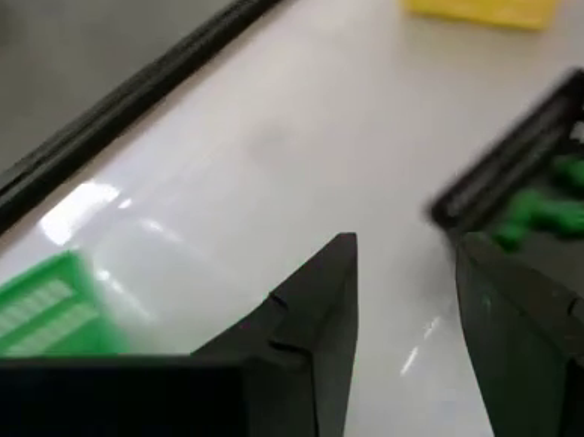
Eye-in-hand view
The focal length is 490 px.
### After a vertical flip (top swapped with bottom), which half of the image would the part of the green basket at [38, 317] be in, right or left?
left

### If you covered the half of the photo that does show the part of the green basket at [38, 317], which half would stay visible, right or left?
right

